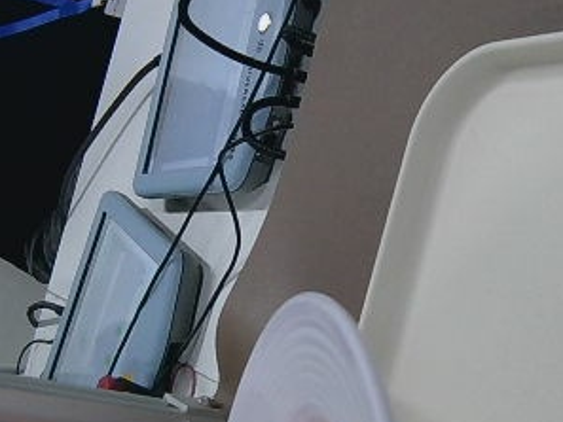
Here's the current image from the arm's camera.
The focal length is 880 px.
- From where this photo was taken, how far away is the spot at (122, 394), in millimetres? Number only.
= 379
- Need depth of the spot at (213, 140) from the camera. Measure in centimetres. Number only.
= 69.6
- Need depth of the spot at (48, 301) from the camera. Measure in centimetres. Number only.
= 96.9
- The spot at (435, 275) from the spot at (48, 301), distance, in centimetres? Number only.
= 73.9
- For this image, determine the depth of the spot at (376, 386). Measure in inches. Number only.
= 6.6
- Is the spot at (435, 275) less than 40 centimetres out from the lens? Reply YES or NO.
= YES
